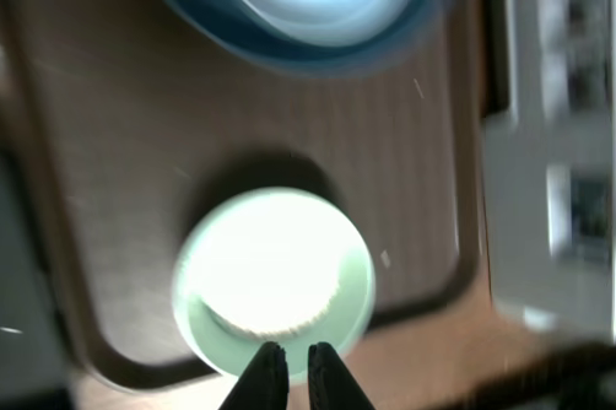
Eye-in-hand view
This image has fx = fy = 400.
Distance from the jaw tips to the pale mint-green bowl located at <271, 281> along the approach axis?
(A) 16 cm (B) 8 cm
-> (A) 16 cm
Is the pale mint-green bowl located at <271, 281> rightward of where the gripper currently is?
(A) No (B) Yes
-> (A) No
